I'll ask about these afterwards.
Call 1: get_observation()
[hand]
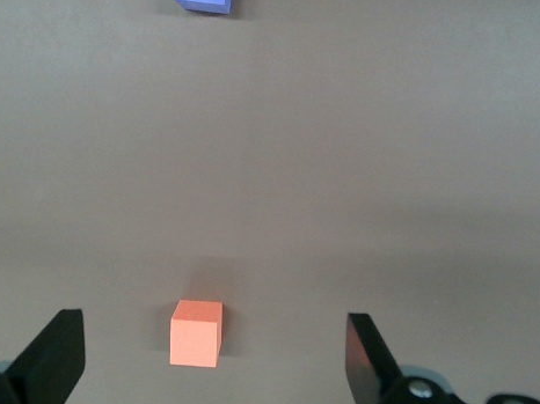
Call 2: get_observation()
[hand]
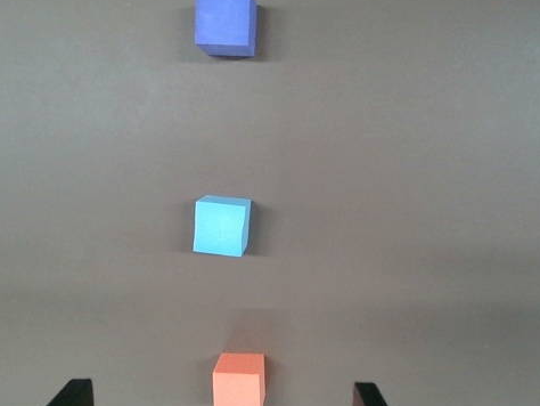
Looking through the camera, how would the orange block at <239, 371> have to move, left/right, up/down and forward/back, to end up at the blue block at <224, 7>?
left: 0.5 inches, up: 16.6 inches and back: 3.6 inches
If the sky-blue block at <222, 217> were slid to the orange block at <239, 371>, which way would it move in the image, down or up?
down
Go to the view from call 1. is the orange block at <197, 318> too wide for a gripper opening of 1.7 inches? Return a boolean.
true
